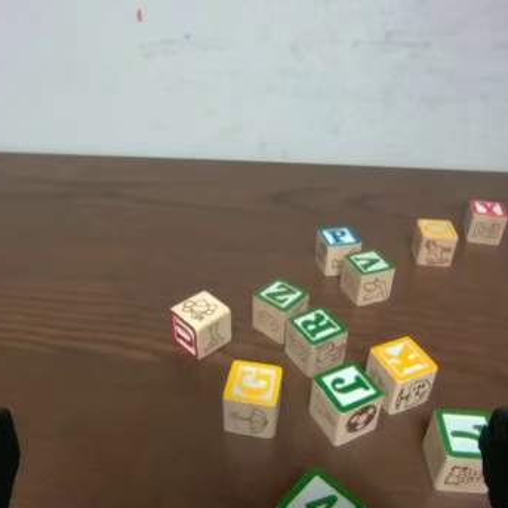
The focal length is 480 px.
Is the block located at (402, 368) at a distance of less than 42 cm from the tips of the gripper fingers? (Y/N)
Y.
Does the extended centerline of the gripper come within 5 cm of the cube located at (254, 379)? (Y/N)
N.
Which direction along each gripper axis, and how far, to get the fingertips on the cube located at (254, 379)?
0.5 cm right, then 10.7 cm down, then 14.9 cm forward.
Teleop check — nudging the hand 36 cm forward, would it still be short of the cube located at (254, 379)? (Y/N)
N.
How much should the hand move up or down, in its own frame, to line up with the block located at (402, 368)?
10.6 cm down.
